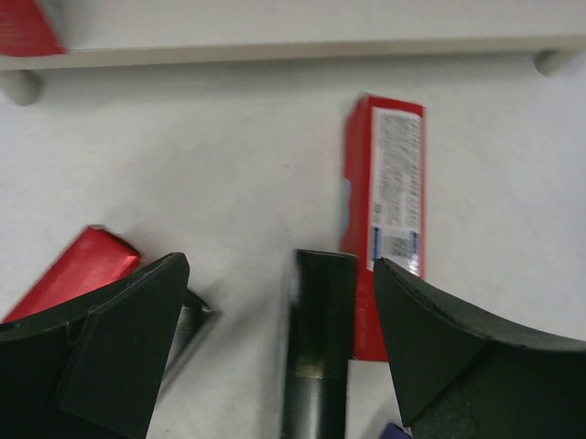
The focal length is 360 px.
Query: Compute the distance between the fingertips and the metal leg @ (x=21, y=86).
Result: approximately 23.7 centimetres
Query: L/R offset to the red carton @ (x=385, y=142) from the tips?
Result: 7.1 centimetres right
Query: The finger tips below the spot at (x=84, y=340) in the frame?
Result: no
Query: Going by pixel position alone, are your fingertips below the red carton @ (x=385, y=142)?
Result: yes
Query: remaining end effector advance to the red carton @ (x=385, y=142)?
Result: approximately 12.8 centimetres
